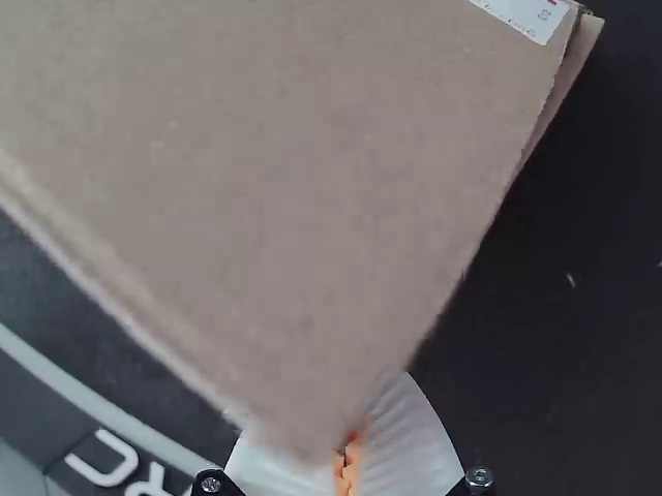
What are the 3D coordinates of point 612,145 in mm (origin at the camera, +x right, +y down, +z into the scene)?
(111, -47, 202)

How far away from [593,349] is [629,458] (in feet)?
0.231

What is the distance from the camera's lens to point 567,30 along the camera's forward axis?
0.119 m

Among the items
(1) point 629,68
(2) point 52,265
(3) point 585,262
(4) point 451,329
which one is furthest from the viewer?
(2) point 52,265

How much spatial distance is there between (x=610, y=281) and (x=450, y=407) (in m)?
0.099

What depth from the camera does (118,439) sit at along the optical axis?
36.1 centimetres

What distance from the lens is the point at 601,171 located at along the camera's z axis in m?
0.207

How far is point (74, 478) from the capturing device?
1.279 feet

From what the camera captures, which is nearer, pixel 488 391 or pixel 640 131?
pixel 640 131

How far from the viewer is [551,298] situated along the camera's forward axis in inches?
9.06

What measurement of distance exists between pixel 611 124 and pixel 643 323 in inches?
3.50

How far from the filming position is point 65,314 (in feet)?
1.132

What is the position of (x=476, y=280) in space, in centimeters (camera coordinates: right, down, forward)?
(5.9, 0.9, 24.0)

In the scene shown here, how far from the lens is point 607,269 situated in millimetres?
217

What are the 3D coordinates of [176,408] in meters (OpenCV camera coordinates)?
(-0.101, 0.092, 0.331)

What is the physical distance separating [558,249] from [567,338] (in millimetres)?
41

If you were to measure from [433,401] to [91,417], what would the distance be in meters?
0.253

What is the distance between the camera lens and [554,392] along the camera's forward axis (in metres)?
0.242

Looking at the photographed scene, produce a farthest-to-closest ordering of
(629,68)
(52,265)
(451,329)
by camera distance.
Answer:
(52,265)
(451,329)
(629,68)

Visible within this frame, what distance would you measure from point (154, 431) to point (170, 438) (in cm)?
1.2

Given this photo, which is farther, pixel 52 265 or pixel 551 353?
pixel 52 265

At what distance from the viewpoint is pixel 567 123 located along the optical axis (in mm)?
206
